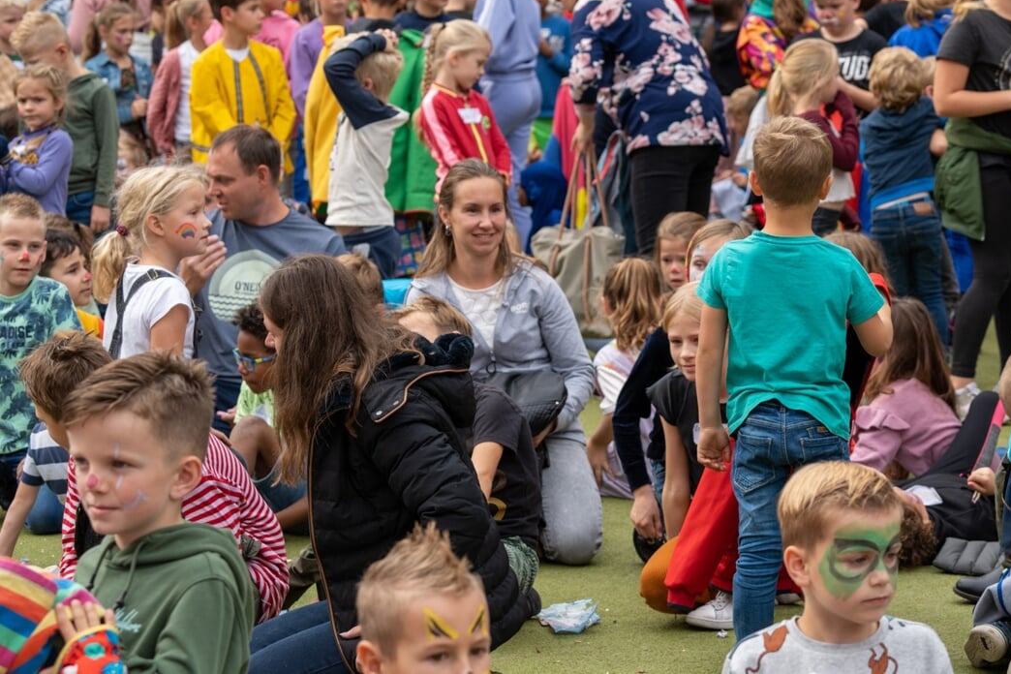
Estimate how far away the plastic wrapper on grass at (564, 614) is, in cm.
502.7
